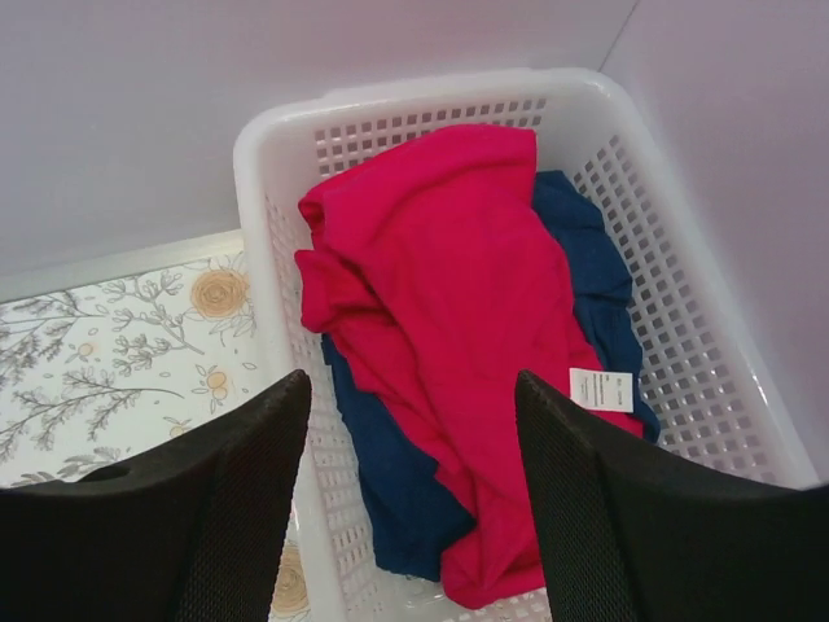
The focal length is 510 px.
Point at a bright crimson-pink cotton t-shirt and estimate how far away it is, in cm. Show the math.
Location: (435, 279)
Edges: (396, 147), (520, 592)
Size in the image = √((520 − 396)² + (592 − 147)²) = 462 px
True size ≈ 28.1 cm
Distance = focal length × true size / size in the image = 510 × 28.1 / 462 = 31.0 cm
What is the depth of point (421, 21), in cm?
27.7
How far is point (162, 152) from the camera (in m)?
0.307
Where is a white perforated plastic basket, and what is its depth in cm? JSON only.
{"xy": [706, 385], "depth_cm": 31.0}
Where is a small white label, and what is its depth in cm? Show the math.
Location: (593, 389)
Edges: (599, 408), (603, 372)
Size in the image = √((603 − 599)² + (408 − 372)²) = 36 px
True size ≈ 2.2 cm
Distance = focal length × true size / size in the image = 510 × 2.2 / 36 = 31.2 cm
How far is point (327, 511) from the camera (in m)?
0.264
